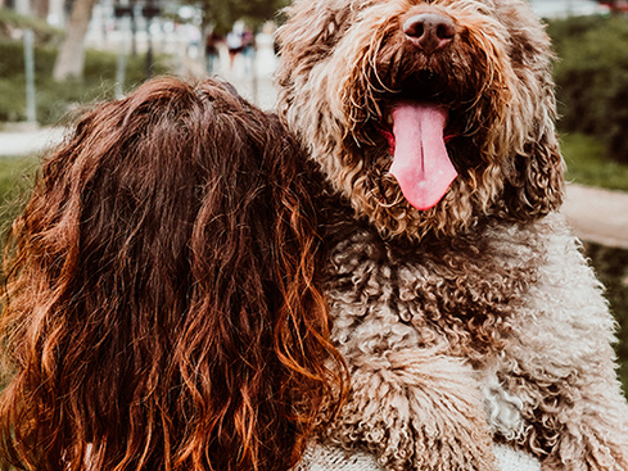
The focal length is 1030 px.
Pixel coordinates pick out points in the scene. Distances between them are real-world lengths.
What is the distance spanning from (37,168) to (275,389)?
0.60 meters

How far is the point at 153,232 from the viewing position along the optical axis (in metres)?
1.62

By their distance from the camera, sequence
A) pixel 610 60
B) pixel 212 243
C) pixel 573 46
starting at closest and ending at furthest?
pixel 212 243, pixel 610 60, pixel 573 46

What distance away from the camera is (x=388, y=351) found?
1786 mm

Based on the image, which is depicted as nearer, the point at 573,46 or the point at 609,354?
the point at 609,354

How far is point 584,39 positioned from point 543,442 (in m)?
21.4

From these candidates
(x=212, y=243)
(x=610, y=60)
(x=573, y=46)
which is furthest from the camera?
(x=573, y=46)

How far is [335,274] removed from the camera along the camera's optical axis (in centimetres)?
183

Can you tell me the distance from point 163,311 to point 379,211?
397 millimetres

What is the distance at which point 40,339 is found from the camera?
1.67 metres

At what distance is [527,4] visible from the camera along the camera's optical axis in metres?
1.86

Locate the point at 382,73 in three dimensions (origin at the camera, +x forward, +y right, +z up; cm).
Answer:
(165, 11, 26)

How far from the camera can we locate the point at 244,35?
23.4 metres

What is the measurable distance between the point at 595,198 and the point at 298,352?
1123cm

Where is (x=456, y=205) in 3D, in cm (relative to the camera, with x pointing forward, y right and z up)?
(173, 24, 5)

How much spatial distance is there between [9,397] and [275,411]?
467mm

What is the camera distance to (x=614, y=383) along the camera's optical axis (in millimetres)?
1913

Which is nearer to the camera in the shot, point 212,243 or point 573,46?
point 212,243

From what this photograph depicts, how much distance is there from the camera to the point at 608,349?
1.89 metres

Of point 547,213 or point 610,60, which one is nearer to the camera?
point 547,213

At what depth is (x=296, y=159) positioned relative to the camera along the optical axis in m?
1.74

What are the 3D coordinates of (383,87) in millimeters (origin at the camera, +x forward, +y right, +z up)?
(1655, 112, 238)

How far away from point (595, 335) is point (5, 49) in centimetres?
2366
